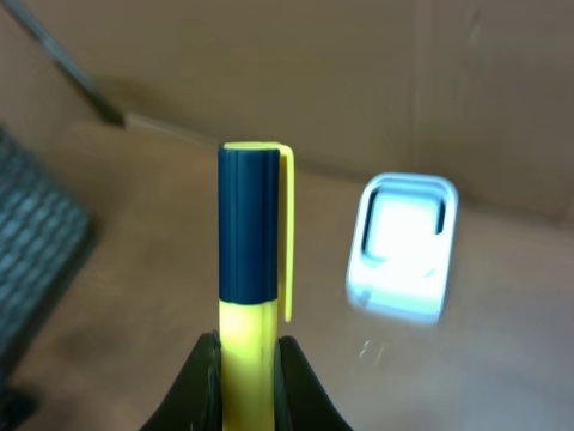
Q: What's the camera depth reading for point x=337, y=262, in centimeters?
A: 47.3
Q: Would you say point x=389, y=34 lies more than 50 cm from where the camera is?
A: No.
Q: How far does point x=545, y=311 lie from the point of view of this shot, in centimeters?
A: 38.8
Q: Please report the distance between the lens and point x=275, y=38. Report lengths in centimeters.
A: 38.6
Q: Tell which is farther away: point x=545, y=199 or point x=172, y=410.
A: point x=545, y=199
Q: What's the straight distance from point x=389, y=34 over to point x=545, y=199, in centimeters?
A: 22.8
Q: If I'm looking through this camera, how far away is point x=213, y=175, in centimeters?
A: 61.0
